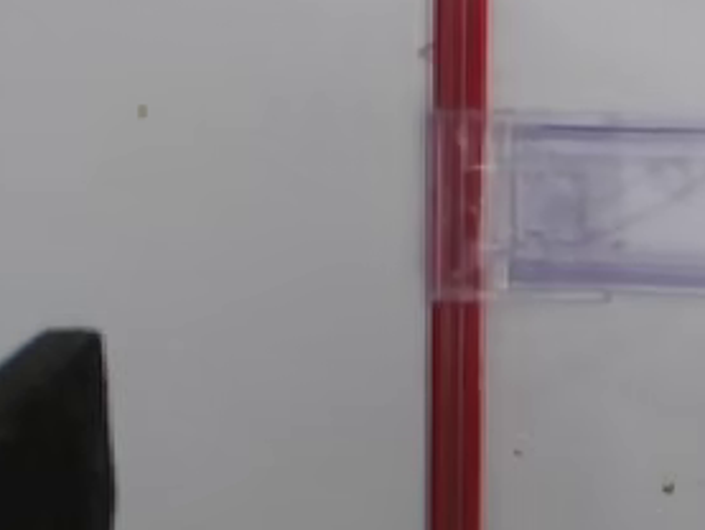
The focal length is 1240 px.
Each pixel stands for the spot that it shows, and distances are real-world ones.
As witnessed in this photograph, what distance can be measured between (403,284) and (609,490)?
62 millimetres

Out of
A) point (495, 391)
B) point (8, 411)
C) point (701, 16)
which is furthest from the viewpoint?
point (495, 391)

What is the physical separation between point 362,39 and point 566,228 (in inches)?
2.22

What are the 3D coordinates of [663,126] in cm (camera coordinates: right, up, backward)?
(6.2, 2.7, -24.4)

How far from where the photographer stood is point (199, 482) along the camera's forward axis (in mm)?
283

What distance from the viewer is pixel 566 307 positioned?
0.847ft

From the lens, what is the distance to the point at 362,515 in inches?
11.00

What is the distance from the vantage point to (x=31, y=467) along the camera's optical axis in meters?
0.09

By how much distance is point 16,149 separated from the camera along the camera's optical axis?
0.27 meters

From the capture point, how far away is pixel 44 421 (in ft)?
0.33

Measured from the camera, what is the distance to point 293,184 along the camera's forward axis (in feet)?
0.85

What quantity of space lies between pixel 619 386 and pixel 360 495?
0.201ft

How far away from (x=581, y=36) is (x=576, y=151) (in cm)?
2.3

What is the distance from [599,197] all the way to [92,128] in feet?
0.35

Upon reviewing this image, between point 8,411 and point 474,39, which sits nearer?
point 8,411

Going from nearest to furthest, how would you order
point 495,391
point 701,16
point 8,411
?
point 8,411 → point 701,16 → point 495,391

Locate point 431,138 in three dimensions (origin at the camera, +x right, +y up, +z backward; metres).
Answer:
(0.016, 0.025, -0.251)

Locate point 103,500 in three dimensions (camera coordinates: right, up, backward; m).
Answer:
(-0.020, -0.019, -0.106)

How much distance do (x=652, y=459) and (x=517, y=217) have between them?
0.195ft

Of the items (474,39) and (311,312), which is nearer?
(474,39)

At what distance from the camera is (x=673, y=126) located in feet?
0.80

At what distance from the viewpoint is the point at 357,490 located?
10.94 inches

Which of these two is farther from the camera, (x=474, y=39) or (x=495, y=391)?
(x=495, y=391)
